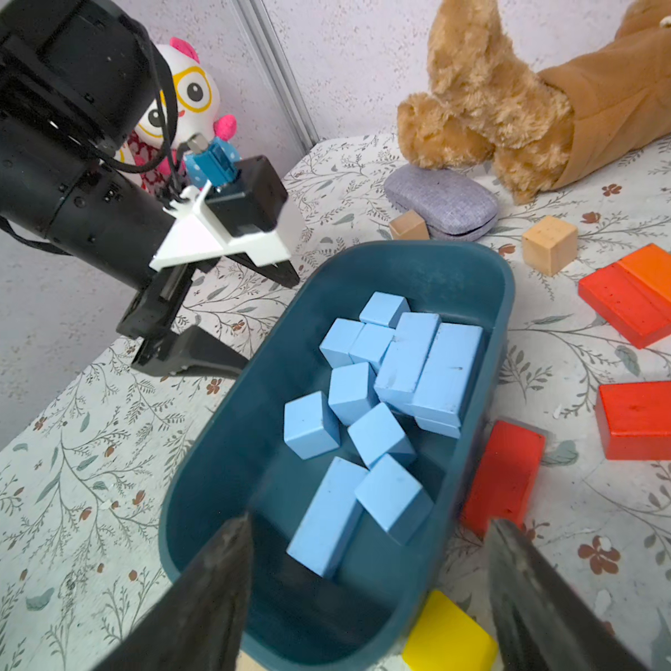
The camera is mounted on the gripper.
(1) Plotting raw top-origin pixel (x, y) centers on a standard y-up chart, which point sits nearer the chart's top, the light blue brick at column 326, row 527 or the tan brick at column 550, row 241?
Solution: the light blue brick
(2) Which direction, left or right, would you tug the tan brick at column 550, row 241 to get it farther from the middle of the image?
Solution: right
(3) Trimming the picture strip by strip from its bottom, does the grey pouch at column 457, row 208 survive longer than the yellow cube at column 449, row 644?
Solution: yes
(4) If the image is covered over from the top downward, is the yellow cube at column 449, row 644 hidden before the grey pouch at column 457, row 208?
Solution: no
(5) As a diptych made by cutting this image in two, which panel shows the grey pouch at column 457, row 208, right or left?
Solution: right
